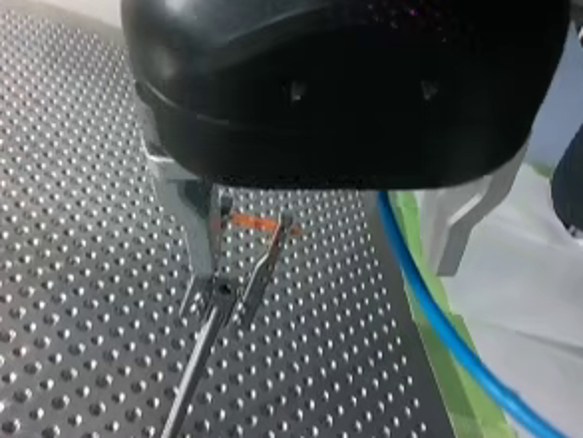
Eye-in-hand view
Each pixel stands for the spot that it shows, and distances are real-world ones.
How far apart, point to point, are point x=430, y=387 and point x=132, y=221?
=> A straight line from point x=430, y=387 to point x=132, y=221 would be 26.1 cm long.
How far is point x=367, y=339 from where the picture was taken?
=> The distance from the camera to point x=367, y=339 is 46.0 cm.
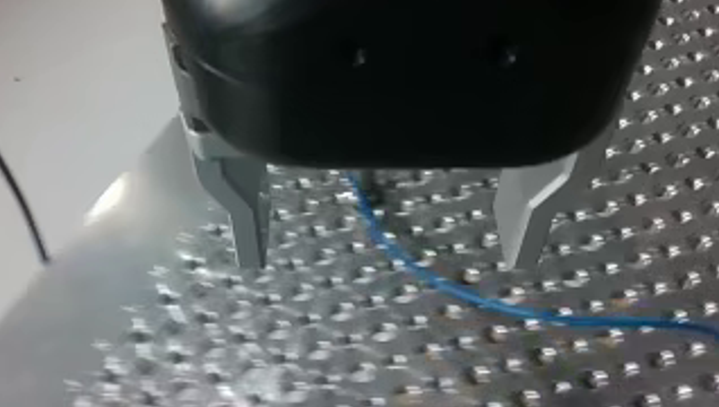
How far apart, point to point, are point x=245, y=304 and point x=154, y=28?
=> A straight line from point x=245, y=304 to point x=154, y=28 would be 19.5 cm long.
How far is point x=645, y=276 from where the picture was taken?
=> The distance from the camera to point x=645, y=276 is 29.2 cm.
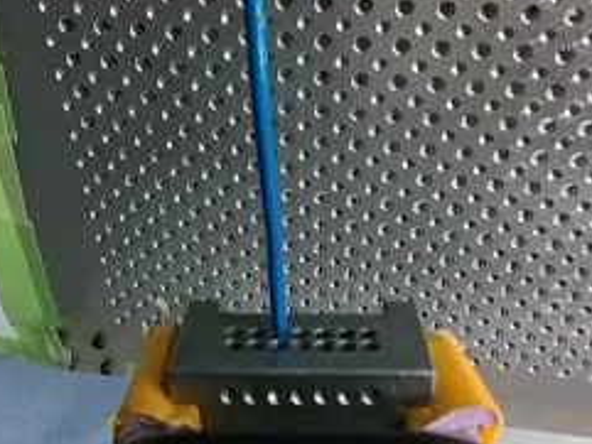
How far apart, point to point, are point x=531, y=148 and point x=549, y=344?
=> A straight line from point x=531, y=148 to point x=549, y=344 would be 15.7 cm long.
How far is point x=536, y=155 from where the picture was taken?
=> The distance from the camera to point x=536, y=155 is 41.4 cm.
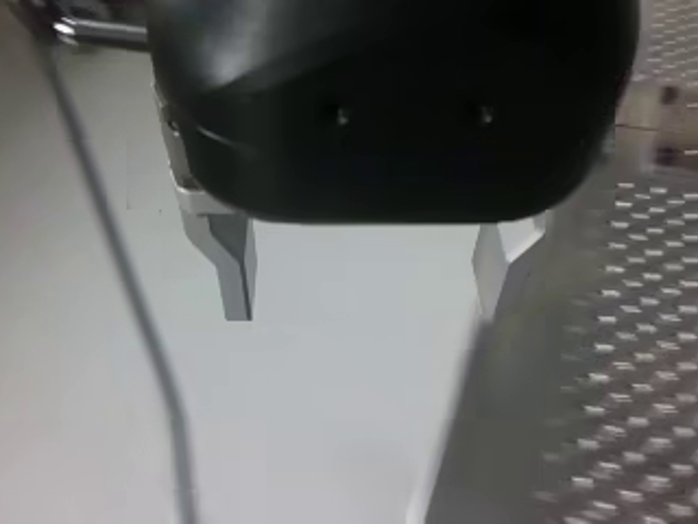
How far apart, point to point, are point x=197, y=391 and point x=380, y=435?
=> A straight line from point x=197, y=391 to point x=380, y=435 would be 9.9 cm long.
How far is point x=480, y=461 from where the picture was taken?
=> The distance from the camera to point x=480, y=461 is 30.5 cm.
